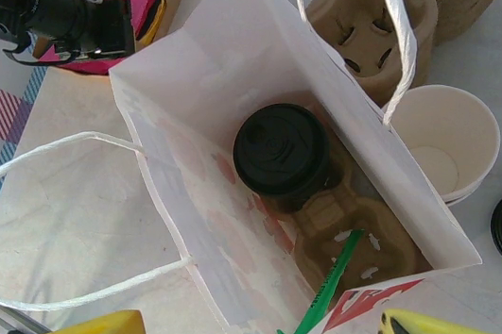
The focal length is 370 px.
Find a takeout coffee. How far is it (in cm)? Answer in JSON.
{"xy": [280, 150], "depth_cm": 32.3}
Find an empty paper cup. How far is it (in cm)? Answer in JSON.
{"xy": [448, 141], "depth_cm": 33.1}
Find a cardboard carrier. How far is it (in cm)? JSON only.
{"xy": [391, 229], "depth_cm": 36.3}
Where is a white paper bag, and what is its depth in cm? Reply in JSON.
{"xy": [194, 207], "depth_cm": 24.5}
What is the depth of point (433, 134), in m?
0.332
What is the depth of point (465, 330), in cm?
7.6
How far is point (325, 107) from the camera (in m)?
0.333
